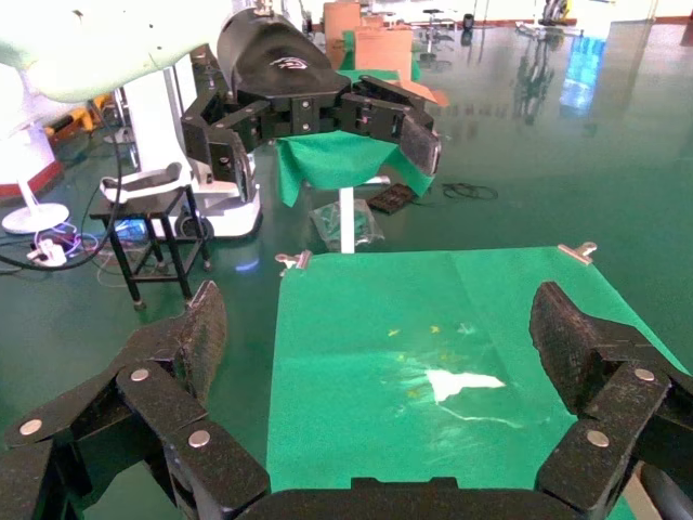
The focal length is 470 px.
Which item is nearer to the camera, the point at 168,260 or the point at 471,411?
the point at 471,411

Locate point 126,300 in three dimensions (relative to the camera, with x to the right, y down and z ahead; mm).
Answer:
(-733, 135, 1563)

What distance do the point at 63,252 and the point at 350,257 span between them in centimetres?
130.6

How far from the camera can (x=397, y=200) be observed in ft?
7.653

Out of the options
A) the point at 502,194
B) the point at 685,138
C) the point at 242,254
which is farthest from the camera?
the point at 685,138

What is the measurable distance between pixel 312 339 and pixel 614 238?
5.851 feet

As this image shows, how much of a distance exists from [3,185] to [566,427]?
101.65 inches

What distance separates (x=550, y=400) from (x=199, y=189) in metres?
1.676

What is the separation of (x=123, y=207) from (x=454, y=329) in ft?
3.526

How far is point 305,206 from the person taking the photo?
7.377ft

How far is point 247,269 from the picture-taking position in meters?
1.819

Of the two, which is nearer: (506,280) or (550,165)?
(506,280)

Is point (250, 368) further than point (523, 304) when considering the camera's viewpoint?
Yes

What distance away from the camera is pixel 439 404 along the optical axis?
600mm

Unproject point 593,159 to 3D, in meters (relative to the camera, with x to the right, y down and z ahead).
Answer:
(1.420, -0.575, 2.705)

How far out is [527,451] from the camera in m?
0.543

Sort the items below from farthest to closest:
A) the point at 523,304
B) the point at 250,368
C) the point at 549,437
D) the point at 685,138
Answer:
1. the point at 685,138
2. the point at 250,368
3. the point at 523,304
4. the point at 549,437

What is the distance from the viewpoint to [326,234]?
2.016m

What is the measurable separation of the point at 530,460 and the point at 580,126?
3186 millimetres

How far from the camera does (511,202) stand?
2.322 m

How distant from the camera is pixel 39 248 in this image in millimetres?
1651

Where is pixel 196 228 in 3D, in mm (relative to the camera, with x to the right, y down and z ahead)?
(-555, -118, 1749)

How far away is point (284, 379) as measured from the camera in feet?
2.070
